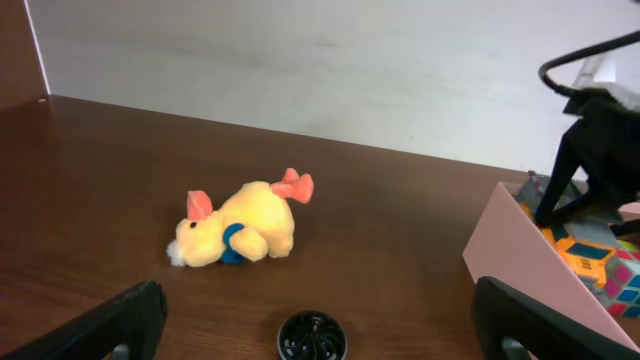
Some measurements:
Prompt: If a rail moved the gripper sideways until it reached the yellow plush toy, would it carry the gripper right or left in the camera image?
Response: left

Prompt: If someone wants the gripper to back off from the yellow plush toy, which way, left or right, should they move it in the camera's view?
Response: right

